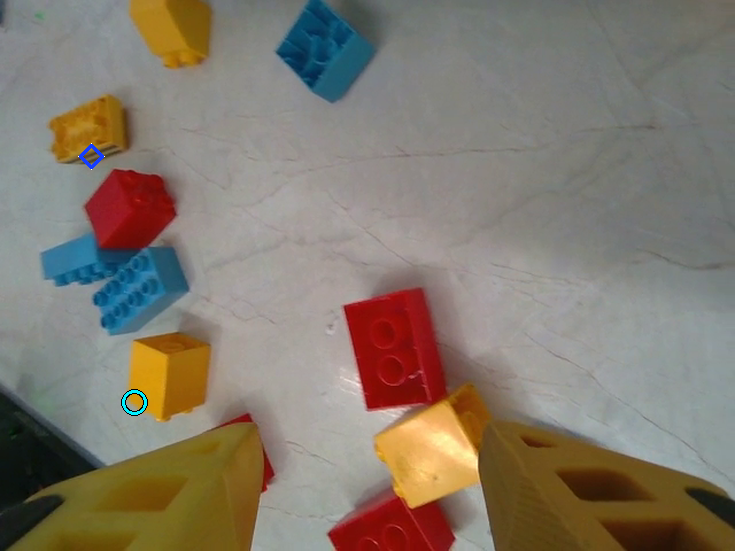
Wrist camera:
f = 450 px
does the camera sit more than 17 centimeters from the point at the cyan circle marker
Yes
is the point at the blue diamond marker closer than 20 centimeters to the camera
No
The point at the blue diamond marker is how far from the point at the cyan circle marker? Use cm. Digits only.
17
